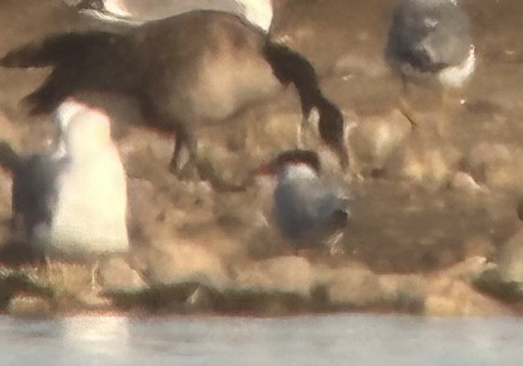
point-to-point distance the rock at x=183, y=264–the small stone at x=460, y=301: 1.9 feet.
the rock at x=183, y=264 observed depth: 9.8 feet.
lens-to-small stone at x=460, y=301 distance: 9.8 feet.
